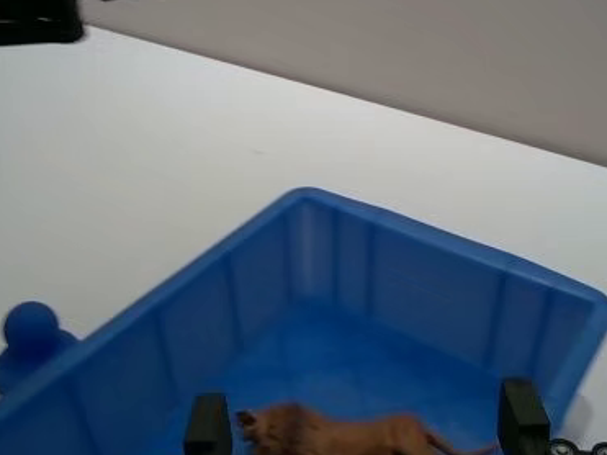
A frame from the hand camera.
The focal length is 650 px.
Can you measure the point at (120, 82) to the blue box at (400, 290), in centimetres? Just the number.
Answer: 42.2
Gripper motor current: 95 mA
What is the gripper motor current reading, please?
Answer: It is 95 mA.
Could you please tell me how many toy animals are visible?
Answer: There is one toy animal visible.
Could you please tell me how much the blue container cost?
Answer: I can't tell from the photo.
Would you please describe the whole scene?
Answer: A blue plastic container sits on a white surface, with a brown animal figure inside it near the dark gripper fingers. A rounded blue object is at the left, outside the container, and a plain greyish wall is in the background.
